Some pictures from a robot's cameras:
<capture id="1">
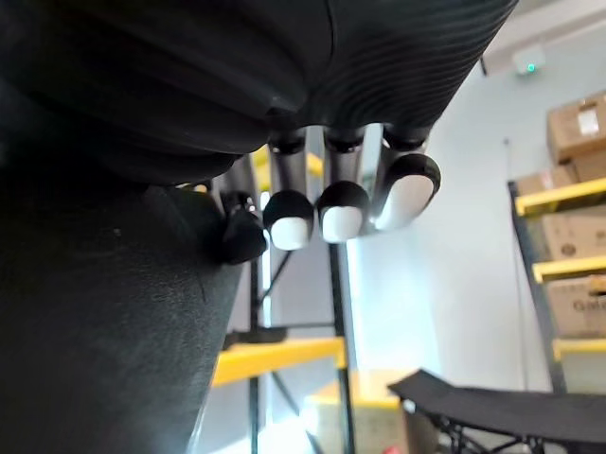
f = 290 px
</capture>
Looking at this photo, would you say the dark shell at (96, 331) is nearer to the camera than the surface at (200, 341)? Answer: yes
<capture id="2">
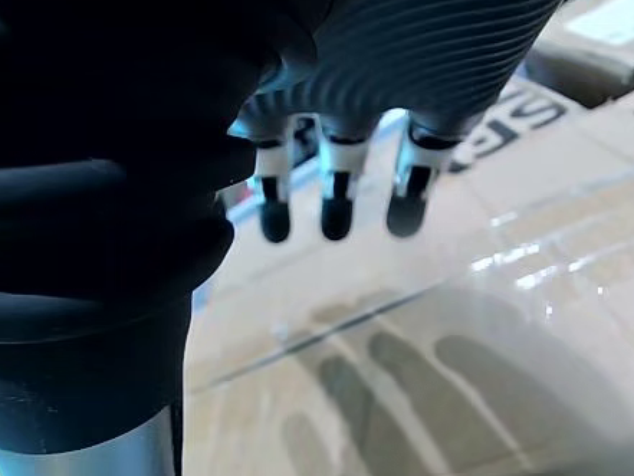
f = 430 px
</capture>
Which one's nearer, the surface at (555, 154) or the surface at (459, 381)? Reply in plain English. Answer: the surface at (459, 381)
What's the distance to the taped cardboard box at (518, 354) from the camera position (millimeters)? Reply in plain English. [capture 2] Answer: Approximately 151 mm.
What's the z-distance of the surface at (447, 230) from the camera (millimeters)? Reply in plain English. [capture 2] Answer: The depth is 230 mm.
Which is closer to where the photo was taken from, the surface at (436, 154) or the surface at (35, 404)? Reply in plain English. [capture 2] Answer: Closer: the surface at (35, 404)
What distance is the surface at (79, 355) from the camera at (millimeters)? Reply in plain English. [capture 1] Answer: It's 66 mm away.
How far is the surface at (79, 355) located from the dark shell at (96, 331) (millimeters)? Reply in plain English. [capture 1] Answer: Roughly 6 mm in a straight line.
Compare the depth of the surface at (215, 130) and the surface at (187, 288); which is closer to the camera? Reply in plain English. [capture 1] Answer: Closer: the surface at (215, 130)
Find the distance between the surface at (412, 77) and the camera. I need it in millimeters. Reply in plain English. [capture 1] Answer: Roughly 67 mm from the viewpoint.
